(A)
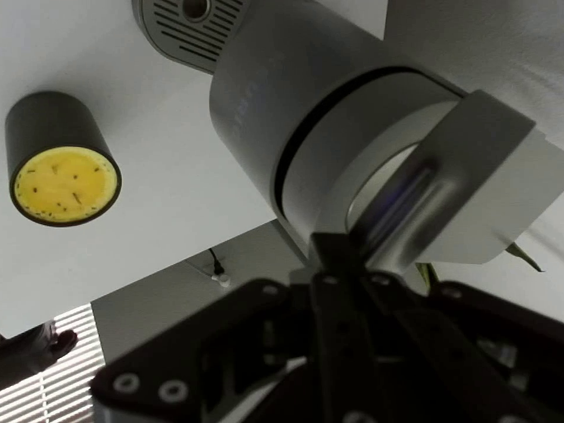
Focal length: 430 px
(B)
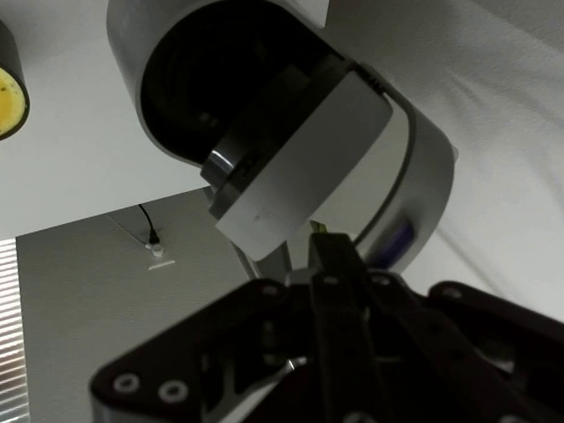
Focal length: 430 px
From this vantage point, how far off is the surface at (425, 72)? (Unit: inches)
27.0 inches.
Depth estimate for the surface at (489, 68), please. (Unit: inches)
23.7 inches.
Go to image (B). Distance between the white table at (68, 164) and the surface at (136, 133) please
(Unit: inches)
3.9 inches.
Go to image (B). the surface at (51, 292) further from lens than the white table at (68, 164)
Yep.
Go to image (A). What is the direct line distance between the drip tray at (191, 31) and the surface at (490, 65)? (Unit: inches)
18.3 inches.
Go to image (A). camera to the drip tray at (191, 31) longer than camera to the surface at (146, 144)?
Nope.
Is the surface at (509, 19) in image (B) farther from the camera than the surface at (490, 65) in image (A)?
Nope.
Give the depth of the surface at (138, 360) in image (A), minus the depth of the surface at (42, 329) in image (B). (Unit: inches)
-34.5 inches.
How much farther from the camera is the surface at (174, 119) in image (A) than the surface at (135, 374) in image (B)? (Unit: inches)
16.3 inches.
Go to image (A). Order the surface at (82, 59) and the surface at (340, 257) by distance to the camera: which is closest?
The surface at (340, 257).
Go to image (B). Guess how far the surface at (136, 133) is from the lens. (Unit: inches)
22.7 inches.
